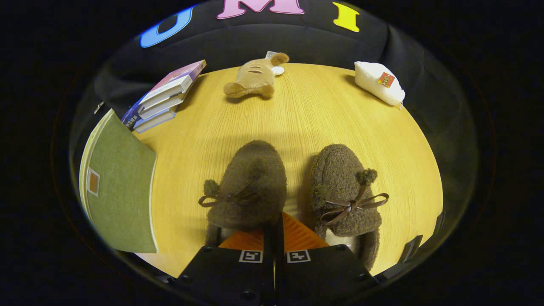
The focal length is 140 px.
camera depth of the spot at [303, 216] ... 7.0 inches
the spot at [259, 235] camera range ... 3.9 inches
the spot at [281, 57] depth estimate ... 12.3 inches
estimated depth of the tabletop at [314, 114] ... 10.8 inches
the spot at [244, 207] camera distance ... 4.7 inches
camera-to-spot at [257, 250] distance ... 3.0 inches
